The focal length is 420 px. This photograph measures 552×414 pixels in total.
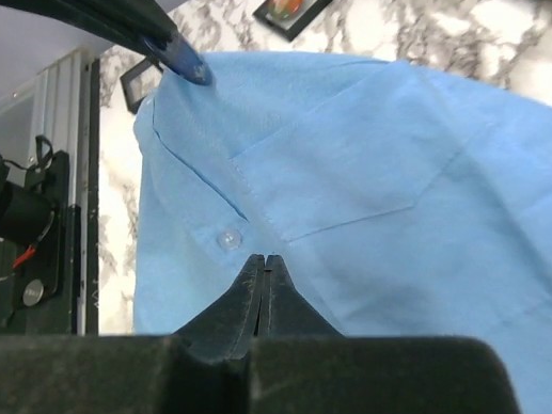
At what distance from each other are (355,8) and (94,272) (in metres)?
0.39

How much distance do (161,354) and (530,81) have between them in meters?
0.37

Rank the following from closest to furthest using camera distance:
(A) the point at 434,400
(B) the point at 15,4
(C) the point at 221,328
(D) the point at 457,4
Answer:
(A) the point at 434,400 < (C) the point at 221,328 < (B) the point at 15,4 < (D) the point at 457,4

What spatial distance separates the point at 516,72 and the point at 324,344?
374mm

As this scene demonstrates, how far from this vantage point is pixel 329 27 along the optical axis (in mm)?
439

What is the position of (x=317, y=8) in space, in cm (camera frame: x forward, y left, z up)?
(44.8, -4.5, 21.3)

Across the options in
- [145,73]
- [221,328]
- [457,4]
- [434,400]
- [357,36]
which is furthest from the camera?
[145,73]

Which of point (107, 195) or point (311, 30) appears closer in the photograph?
point (311, 30)

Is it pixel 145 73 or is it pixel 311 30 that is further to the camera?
pixel 145 73

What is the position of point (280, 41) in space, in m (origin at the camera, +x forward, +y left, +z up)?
(0.462, -0.005, 0.183)

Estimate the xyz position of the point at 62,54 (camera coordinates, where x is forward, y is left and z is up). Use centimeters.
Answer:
(65.0, 33.0, 23.5)

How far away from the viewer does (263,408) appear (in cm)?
3.1

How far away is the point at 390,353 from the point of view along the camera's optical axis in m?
0.03

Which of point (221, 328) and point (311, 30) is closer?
point (221, 328)

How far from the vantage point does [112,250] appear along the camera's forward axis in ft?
1.48

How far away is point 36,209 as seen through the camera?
1.576 feet

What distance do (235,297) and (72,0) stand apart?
10.7cm

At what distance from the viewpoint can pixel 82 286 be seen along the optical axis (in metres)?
0.46

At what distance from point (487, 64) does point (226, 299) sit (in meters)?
0.34

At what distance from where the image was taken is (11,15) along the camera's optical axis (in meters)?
0.58

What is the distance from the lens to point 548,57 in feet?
1.07

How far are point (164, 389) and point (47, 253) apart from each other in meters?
0.51

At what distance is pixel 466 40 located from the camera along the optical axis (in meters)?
0.36
